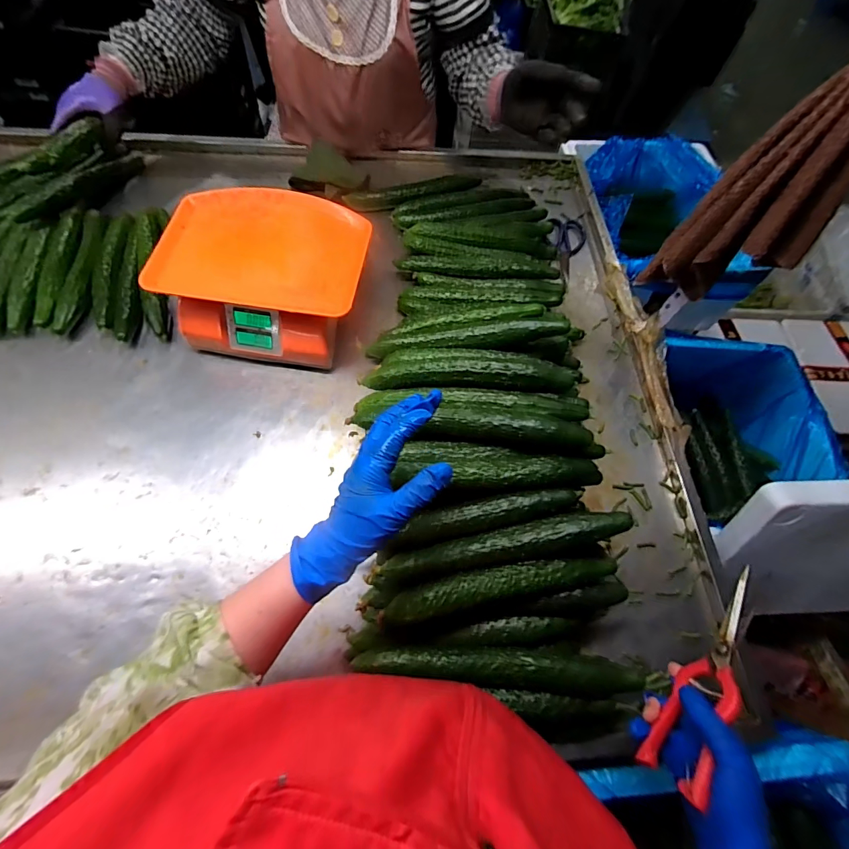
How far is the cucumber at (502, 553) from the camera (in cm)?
44.3
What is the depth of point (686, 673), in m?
0.374
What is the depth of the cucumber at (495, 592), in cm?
43.0
